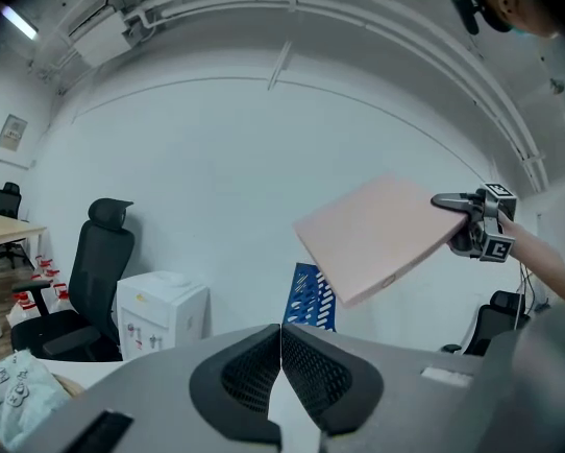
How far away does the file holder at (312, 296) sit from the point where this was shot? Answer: Maybe 44.4 centimeters.
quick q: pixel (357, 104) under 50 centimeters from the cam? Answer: No
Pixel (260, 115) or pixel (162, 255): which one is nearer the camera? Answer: Pixel (162, 255), it seems.
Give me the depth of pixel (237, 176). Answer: Estimated at 79.5 centimeters.
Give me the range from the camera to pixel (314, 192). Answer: It's about 79.6 centimeters away.
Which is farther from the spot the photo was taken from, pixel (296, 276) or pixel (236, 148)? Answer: Pixel (236, 148) is the more distant one.
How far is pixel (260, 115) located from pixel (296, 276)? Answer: Close to 92.2 centimeters.
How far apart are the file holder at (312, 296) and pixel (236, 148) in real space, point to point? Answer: Best guess: 81.9 centimeters.
